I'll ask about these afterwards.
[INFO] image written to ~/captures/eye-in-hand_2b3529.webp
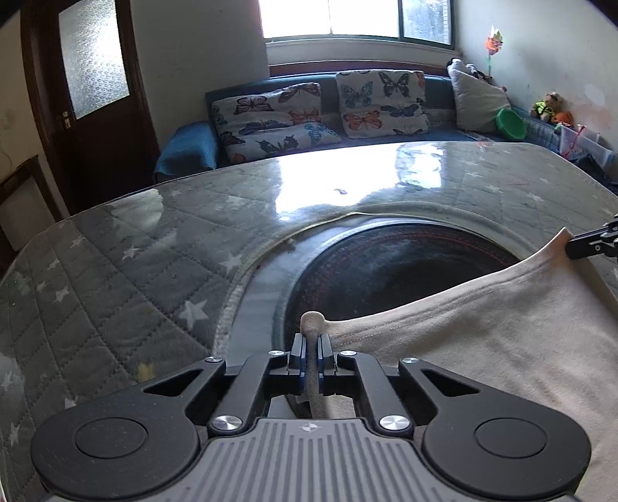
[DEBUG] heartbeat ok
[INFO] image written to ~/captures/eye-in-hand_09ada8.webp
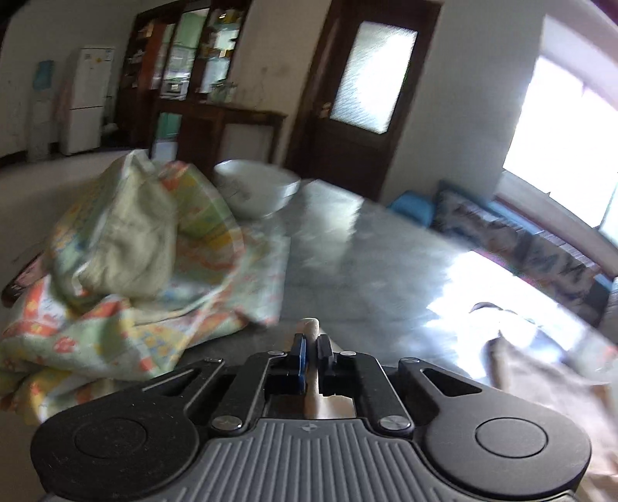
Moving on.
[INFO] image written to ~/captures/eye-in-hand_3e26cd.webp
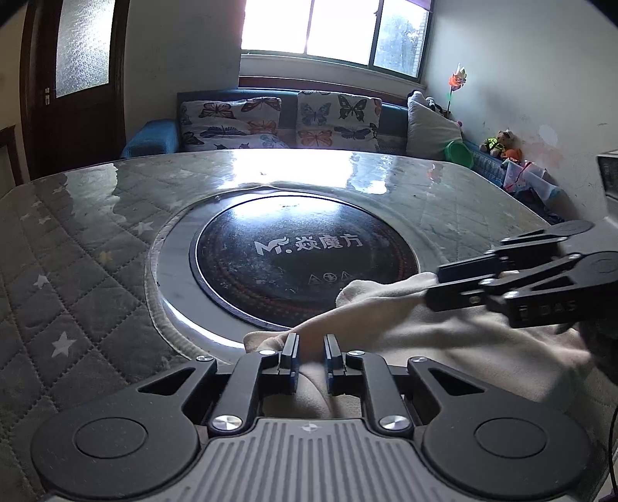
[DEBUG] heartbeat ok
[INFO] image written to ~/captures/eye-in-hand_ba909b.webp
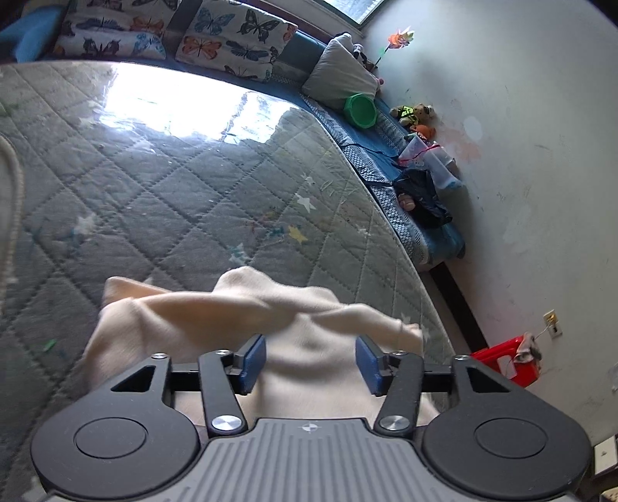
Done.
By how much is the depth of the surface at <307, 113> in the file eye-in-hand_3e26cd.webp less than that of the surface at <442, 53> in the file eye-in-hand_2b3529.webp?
0.373 meters
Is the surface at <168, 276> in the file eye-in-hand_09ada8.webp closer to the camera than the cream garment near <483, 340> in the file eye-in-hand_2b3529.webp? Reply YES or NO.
NO
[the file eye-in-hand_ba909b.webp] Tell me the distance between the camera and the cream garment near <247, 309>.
0.176 meters
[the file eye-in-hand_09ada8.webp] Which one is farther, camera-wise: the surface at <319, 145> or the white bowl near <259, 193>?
the surface at <319, 145>
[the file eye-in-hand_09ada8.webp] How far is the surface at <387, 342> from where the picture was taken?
0.258 meters
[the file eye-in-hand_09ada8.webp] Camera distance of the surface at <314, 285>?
0.306 meters
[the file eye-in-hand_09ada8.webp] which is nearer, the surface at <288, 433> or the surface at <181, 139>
the surface at <288, 433>
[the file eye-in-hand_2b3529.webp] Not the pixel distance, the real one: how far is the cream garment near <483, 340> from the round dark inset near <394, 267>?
0.093 meters
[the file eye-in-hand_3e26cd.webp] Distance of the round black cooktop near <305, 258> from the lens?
0.268 meters
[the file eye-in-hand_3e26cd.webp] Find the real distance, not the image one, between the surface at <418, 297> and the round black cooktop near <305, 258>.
0.116 meters
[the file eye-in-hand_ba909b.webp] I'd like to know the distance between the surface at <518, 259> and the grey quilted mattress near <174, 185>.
1.929 meters
